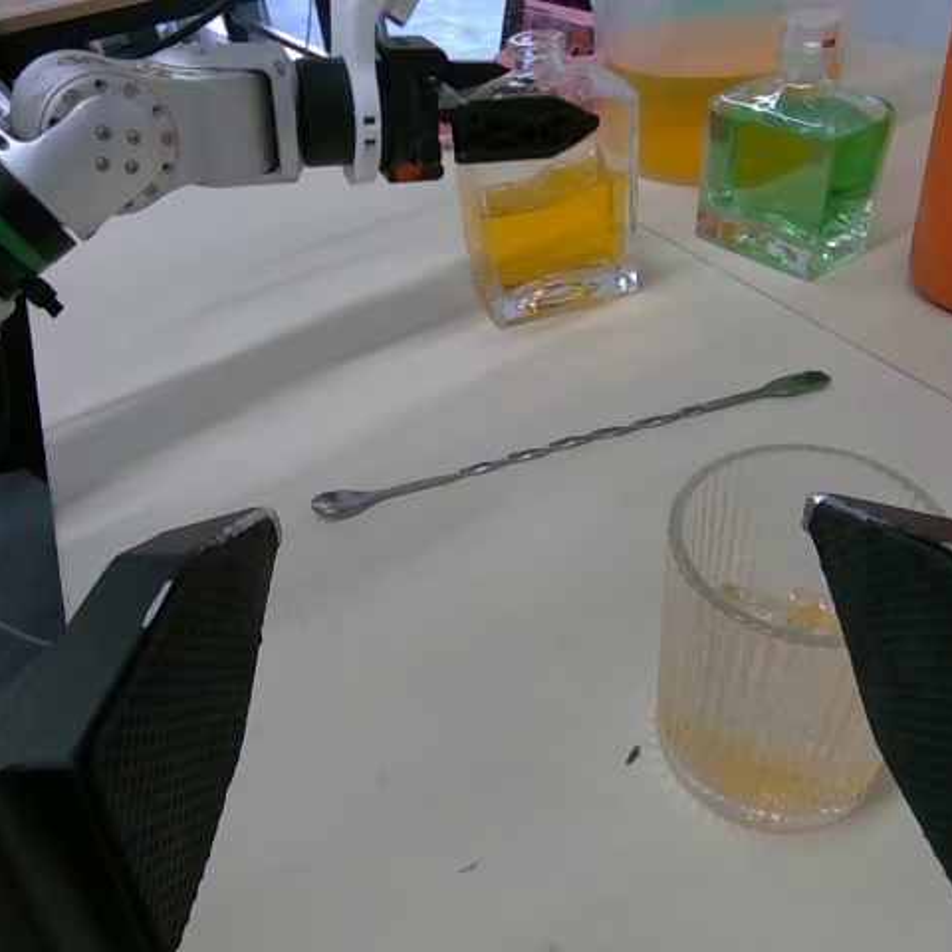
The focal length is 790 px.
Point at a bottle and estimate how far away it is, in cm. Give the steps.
Location: (798, 143)
Endpoints: (709, 121), (883, 160)
Size in the image = √((883 - 709)² + (160 - 121)²) = 178 px
True size ≈ 9.8 cm
Distance from the camera = focal length · true size / size in the image = 790 · 9.8 / 178 = 43.5 cm
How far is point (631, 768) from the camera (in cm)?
24.7
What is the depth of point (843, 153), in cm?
41.2
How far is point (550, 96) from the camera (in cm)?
37.1
